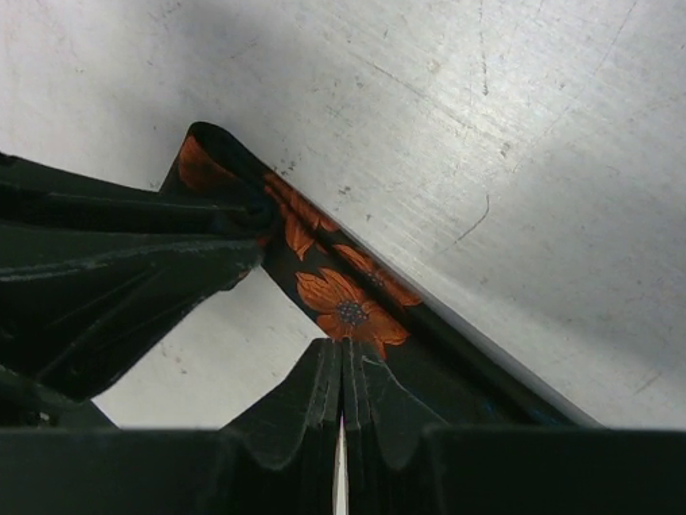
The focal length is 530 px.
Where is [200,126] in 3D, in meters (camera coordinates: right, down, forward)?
(-0.056, -0.051, 0.208)

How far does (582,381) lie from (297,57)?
137mm

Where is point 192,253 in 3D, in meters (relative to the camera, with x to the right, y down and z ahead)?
(-0.048, -0.001, 0.168)

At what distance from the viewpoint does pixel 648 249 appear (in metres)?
0.139

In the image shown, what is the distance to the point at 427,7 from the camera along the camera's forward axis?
5.70 inches

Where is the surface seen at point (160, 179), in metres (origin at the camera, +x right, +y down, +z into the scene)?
(-0.082, -0.035, 0.237)

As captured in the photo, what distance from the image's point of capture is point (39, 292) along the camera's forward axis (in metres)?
0.149

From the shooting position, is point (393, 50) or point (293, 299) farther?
point (293, 299)

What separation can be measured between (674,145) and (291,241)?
4.93 inches

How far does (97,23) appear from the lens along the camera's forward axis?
219 millimetres

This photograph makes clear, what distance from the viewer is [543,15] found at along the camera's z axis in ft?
0.428

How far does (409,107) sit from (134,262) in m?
0.095

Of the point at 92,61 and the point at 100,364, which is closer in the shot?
the point at 100,364

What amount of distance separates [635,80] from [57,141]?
10.27 inches

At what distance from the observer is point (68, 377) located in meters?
0.170

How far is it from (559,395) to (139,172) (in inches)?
7.76

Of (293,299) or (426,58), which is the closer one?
(426,58)

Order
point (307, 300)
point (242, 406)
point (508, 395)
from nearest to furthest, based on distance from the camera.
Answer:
point (508, 395) → point (307, 300) → point (242, 406)

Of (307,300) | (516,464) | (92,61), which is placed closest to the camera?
(516,464)

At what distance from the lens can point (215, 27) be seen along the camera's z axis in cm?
18.7

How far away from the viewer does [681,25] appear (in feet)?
0.382

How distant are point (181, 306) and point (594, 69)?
0.471 ft

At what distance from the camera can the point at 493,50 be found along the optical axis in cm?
14.0
